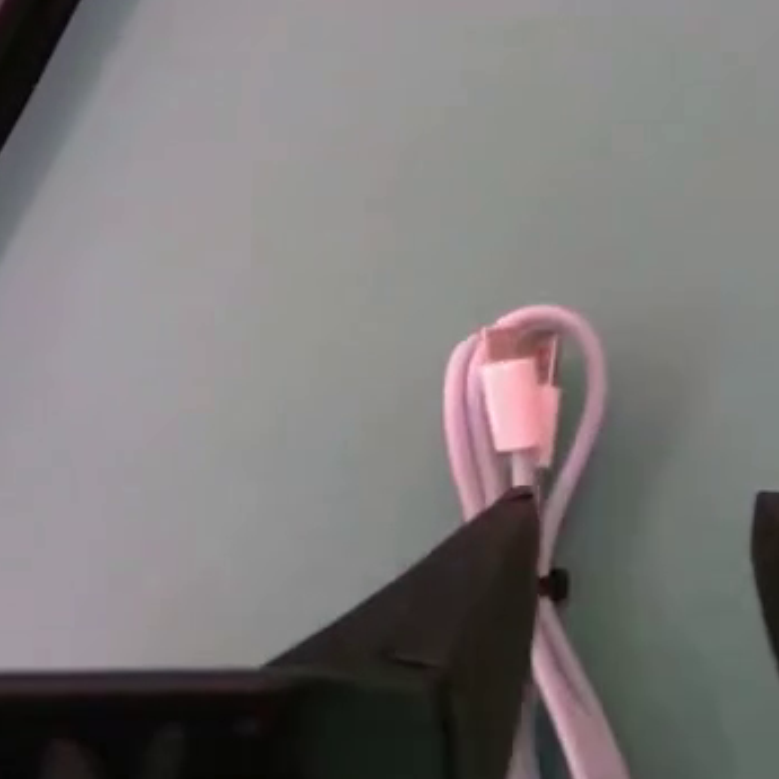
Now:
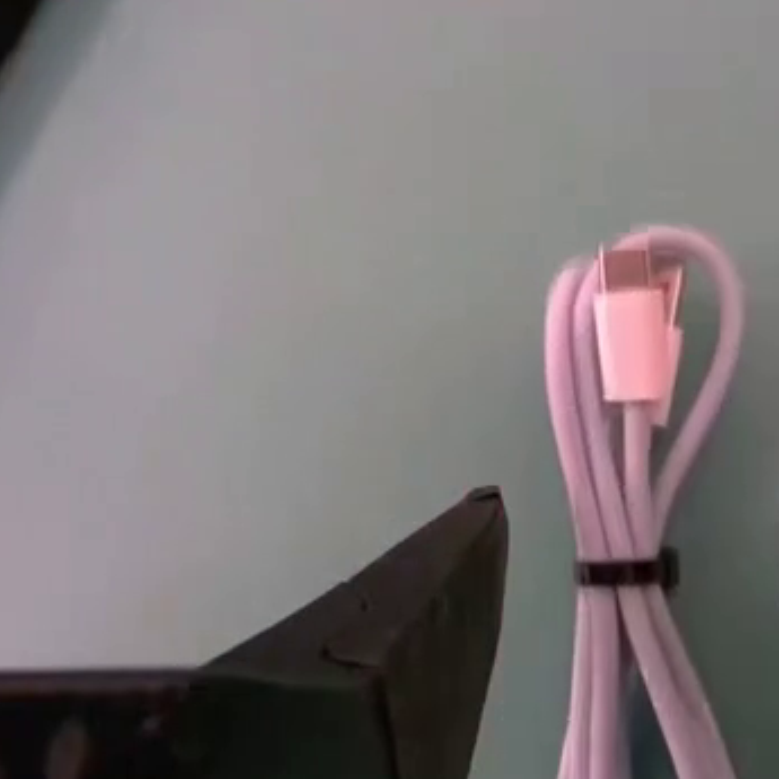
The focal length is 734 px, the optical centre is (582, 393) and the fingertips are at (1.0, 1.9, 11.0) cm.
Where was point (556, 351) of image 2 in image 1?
[453, 409]
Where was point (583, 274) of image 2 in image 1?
[474, 347]
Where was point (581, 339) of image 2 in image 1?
[473, 400]
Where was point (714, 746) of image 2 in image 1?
[607, 743]
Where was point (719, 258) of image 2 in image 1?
[583, 329]
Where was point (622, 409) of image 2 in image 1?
[509, 456]
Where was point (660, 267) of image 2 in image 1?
[537, 338]
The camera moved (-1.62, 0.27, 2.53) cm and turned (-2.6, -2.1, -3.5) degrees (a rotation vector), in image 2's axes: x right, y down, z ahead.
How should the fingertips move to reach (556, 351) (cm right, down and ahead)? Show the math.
In image 1: (453, 409)
Lens distortion: small
Without the rotation = (453, 409) rotated by (2.6, 2.1, 3.5) degrees = (481, 369)
Shift in x = 481 - 556 = -75 px
Pixels from centre = 481 - 582 = -101 px
Depth = (focal length * move right - pixels from centre * move ahead) / shift = (734 * (-1.62) - (-101) * 2.53) / (-75) = (-1189.08 - (-255.53)) / (-75) = -933.55 / (-75) = 12.4 cm
Right of the camera = (x - centre x) * depth / focal length = (556 - 582) * 12.4 / 734 = -0.4 cm
Down from the camera = (y - centre y) * depth / focal length = (351 - 393) * 12.4 / 734 = -0.7 cm
From the fingertips = (right, down, depth) - fingertips = (-0.4, -0.7, 12.4) - (1.0, 1.9, 11.0) = (-1.4, -2.6, 1.4) cm
Would the fingertips close on that exact spot? no
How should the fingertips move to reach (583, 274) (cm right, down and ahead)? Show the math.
In image 1: (474, 347)
Lens distortion: small
Without the rotation = (474, 347) rotated by (2.6, 2.1, 3.5) degrees = (505, 308)
Shift in x = 505 - 583 = -78 px
Pixels from centre = 505 - 582 = -77 px
Depth = (focal length * move right - pixels from centre * move ahead) / shift = (734 * (-1.62) - (-77) * 2.53) / (-78) = (-1189.08 - (-194.81)) / (-78) = -994.27 / (-78) = 12.7 cm
Right of the camera = (x - centre x) * depth / focal length = (583 - 582) * 12.7 / 734 = 0.0 cm
Down from the camera = (y - centre y) * depth / focal length = (274 - 393) * 12.7 / 734 = -2.1 cm
From the fingertips = (right, down, depth) - fingertips = (0.0, -2.1, 12.7) - (1.0, 1.9, 11.0) = (-1.0, -4.0, 1.7) cm
Would the fingertips close on that exact spot? no
